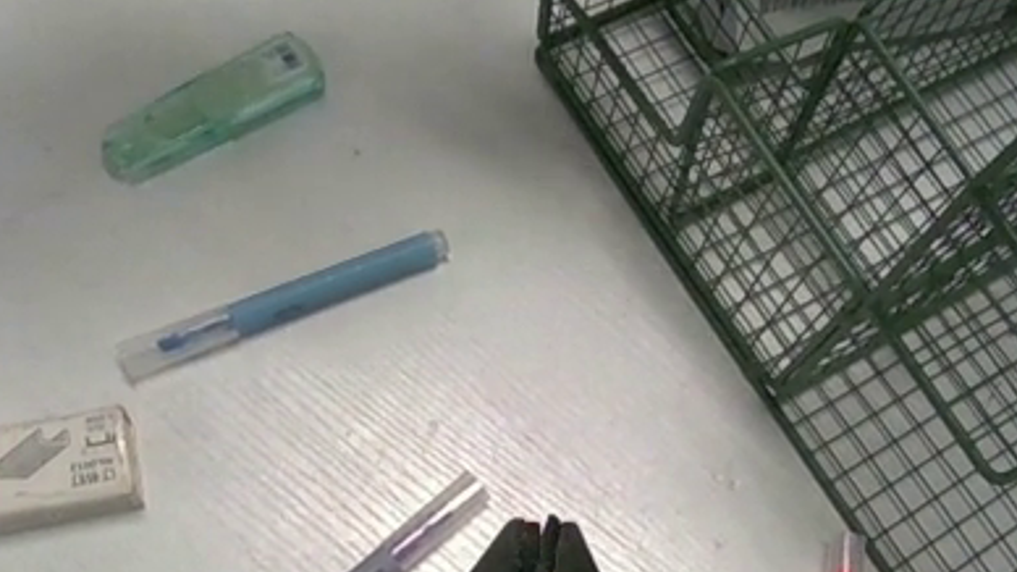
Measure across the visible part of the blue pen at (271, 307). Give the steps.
Physical size ~ 12.1 cm
Opposite edges: (120, 365), (446, 241)
Apparent size = sqrt((446 - 120)**2 + (365 - 241)**2) = 349 px
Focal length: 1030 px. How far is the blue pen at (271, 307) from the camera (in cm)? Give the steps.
Depth = focal length * physical size / apparent size = 1030 * 12.1 / 349 = 35.7 cm
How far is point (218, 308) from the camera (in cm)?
36.0
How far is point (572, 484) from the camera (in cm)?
36.1
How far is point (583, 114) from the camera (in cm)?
40.6
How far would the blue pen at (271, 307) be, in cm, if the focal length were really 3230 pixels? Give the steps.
Depth = focal length * physical size / apparent size = 3230 * 12.1 / 349 = 112.0 cm
